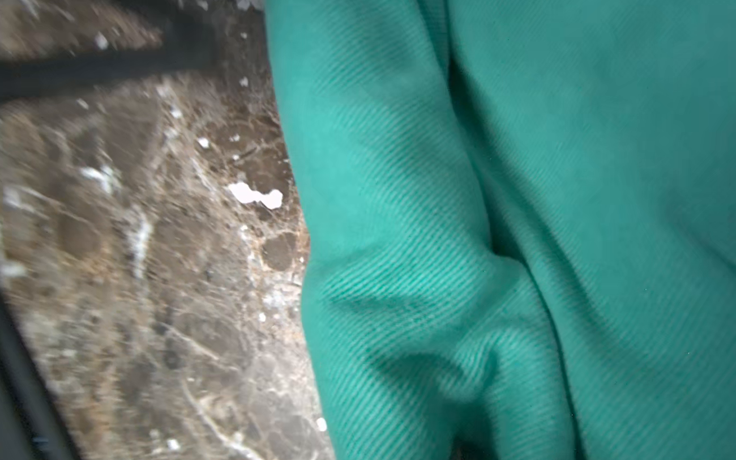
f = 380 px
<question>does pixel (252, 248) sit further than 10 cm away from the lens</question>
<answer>yes</answer>
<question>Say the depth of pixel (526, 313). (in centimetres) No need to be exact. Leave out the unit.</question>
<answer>9</answer>
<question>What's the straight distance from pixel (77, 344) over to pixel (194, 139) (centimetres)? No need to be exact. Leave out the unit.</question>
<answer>11</answer>
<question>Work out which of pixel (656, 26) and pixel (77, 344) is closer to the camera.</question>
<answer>pixel (656, 26)</answer>
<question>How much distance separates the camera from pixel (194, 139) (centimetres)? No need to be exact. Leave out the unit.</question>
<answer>21</answer>
